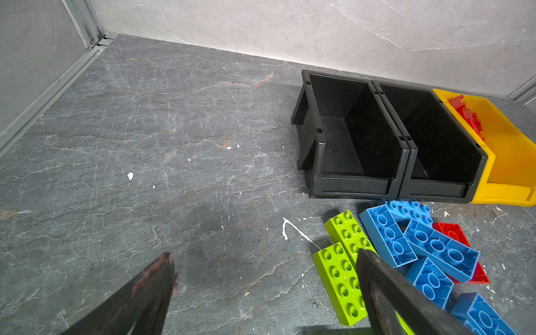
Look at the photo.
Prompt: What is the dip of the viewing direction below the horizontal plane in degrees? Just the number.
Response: 55

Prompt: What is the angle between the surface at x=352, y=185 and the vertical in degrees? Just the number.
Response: 36

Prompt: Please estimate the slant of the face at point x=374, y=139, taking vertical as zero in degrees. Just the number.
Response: 1

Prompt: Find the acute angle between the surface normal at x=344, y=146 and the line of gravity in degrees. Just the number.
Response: 3

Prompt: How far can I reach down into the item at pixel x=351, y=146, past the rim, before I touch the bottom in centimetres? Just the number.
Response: 7.6

